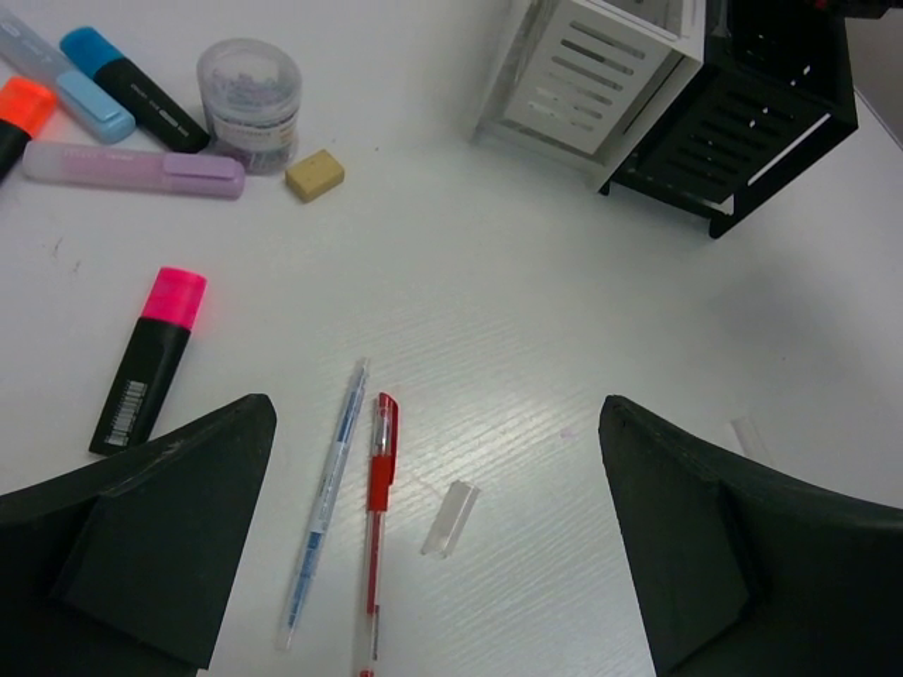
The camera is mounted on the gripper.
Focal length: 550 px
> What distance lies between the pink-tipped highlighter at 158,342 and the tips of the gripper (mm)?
About 206 millimetres from the pink-tipped highlighter at 158,342.
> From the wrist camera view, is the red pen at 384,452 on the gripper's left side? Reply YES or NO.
YES
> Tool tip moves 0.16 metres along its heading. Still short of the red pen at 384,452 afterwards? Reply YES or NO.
NO
